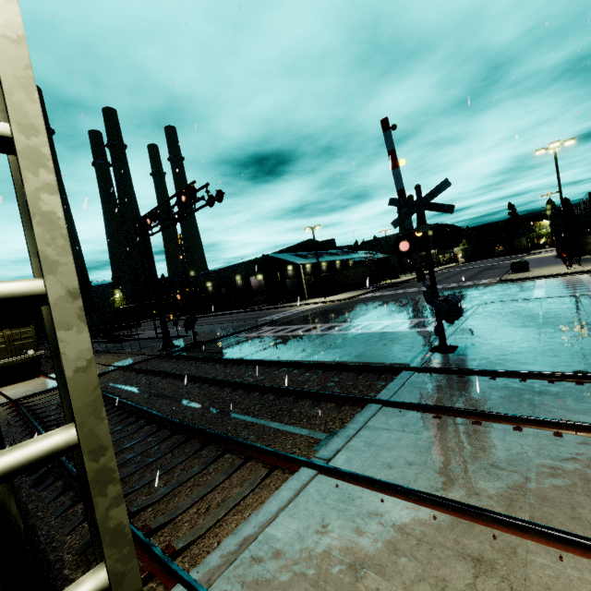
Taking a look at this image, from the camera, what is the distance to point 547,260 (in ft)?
120

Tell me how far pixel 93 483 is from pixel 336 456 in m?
4.59

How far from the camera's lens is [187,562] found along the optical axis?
352cm

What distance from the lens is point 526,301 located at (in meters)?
14.4

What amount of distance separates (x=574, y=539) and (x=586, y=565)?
18cm

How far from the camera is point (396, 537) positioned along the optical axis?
3.19 metres

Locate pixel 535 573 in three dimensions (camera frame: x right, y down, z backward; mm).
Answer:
(2114, 2457, -2607)

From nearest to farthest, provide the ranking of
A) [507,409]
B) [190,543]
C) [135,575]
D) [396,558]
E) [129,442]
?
[135,575] → [396,558] → [190,543] → [507,409] → [129,442]

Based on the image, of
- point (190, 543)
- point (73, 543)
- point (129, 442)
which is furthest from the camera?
point (129, 442)

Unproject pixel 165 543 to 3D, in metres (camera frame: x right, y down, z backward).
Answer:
(-1.70, 3.24, -3.87)

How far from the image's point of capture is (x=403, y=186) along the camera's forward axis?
30.5 ft

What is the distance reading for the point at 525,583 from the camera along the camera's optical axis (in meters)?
2.55

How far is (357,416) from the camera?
5.99 meters

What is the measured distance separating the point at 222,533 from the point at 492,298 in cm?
1986

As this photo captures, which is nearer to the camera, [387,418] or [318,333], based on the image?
[387,418]

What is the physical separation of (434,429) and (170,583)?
13.9 feet

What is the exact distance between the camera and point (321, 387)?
8.32m

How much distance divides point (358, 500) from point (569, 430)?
3.34m

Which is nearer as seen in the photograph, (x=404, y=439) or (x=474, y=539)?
(x=474, y=539)

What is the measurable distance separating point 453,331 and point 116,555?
12.2m

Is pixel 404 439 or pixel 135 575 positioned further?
pixel 404 439

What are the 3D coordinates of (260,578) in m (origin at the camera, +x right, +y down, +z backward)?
(-0.35, 2.89, -3.02)

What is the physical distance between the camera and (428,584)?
2674mm
